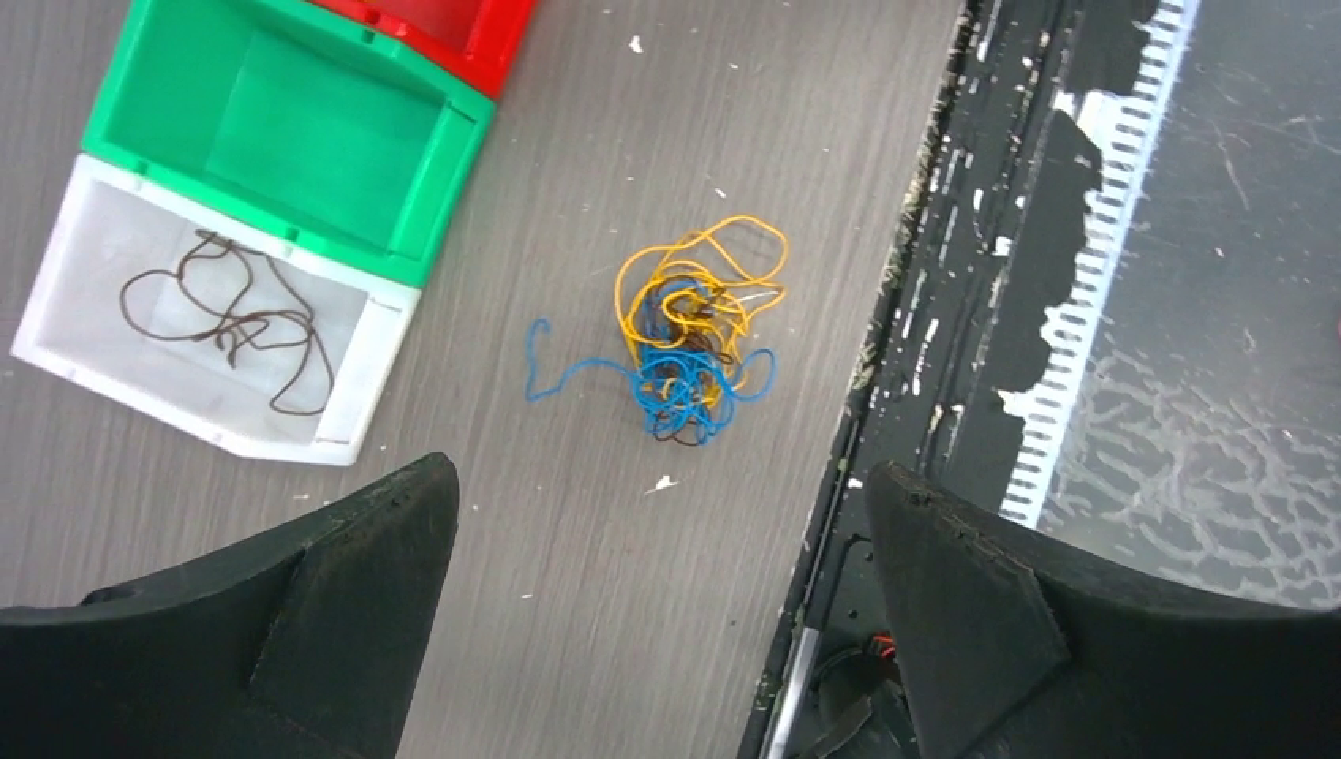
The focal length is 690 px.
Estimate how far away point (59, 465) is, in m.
0.462
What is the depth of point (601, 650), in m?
0.465
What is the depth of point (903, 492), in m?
0.124
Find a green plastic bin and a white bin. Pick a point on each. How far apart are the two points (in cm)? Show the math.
Green plastic bin: at (272, 109), depth ~ 43.3 cm
White bin: at (127, 225), depth ~ 39.3 cm
Offset across the image ~ 10.3 cm
Depth offset = 43.3 - 39.3 = 4.0 cm
Distance = sqrt(offset across the image**2 + depth offset**2) = sqrt(10.3**2 + 4.0**2) = 11.0 cm
